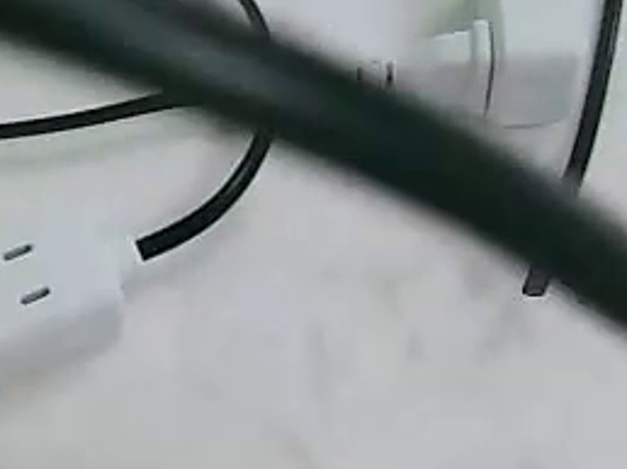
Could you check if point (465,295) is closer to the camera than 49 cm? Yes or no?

Yes.

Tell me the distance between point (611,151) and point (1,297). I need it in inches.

6.1 in.

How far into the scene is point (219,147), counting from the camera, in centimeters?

28.4 cm.

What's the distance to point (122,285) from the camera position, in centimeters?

26.5 cm.

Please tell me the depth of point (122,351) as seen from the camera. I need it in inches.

10.2 in.

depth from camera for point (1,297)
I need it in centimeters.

25.1 cm.

